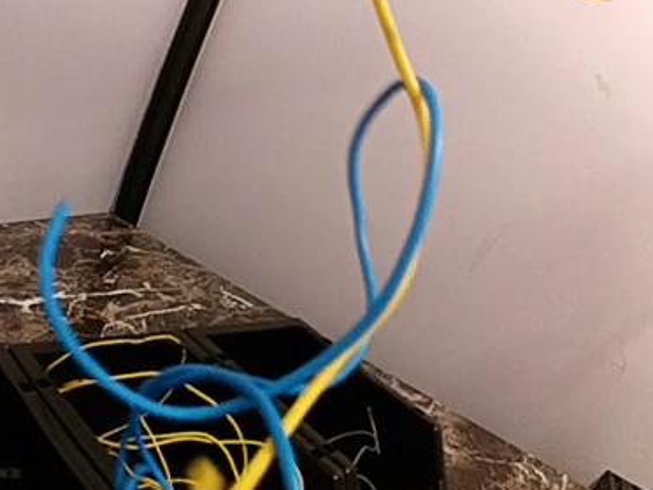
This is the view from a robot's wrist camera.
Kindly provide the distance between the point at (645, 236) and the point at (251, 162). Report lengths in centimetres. Around 48.6 centimetres, point to point.
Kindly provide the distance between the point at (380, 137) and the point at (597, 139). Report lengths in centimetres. Around 25.3 centimetres, point to point.
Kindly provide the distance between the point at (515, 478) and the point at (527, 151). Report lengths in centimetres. Around 34.8 centimetres, point to point.
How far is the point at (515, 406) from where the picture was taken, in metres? Somewhere near 0.675 metres.
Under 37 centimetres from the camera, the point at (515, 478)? nope
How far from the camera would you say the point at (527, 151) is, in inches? The camera is 25.5 inches from the point at (527, 151).
